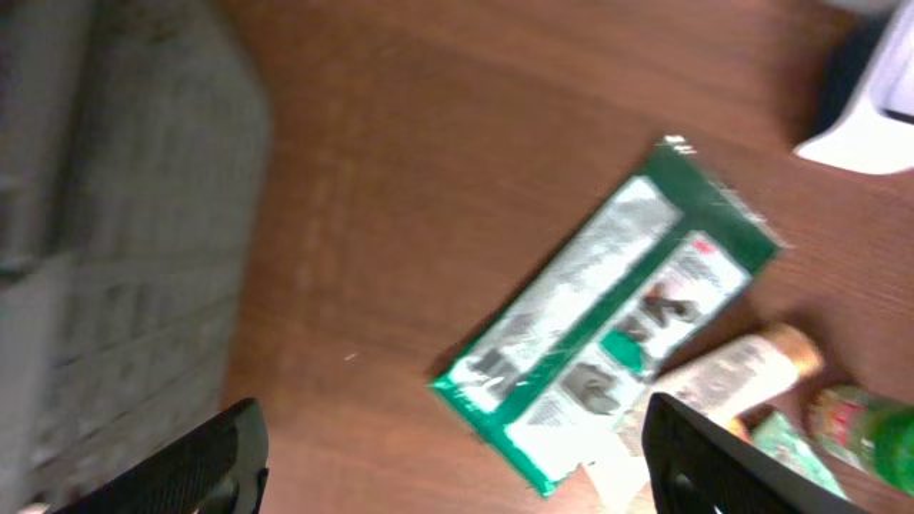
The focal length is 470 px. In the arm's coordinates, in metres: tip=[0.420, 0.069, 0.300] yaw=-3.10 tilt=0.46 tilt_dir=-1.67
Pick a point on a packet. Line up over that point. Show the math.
Packet: at (671, 249)
Where the gripper would land: (431, 296)
Error right in the image: about 0.208 m
Error up in the image: about 0.044 m
Image right, in the arm's axes = (cos(yaw), sin(yaw)) = (cos(-3.10), sin(-3.10)) = (-0.999, -0.042)
Image up, in the arm's axes = (-sin(yaw), cos(yaw)) = (0.042, -0.999)
Move = error right * image right + error up * image up = 0.208 * (-0.999, -0.042) + 0.044 * (0.042, -0.999) = (-0.206, -0.053) m
New position = tip + move = (0.420, 0.069) + (-0.206, -0.053) = (0.214, 0.016) m
Length of the move = sqrt((-0.206)^2 + (-0.053)^2) = 0.213 m
Lined up before the move (within 0.02 m)? 0.213 >= 0.02, so no
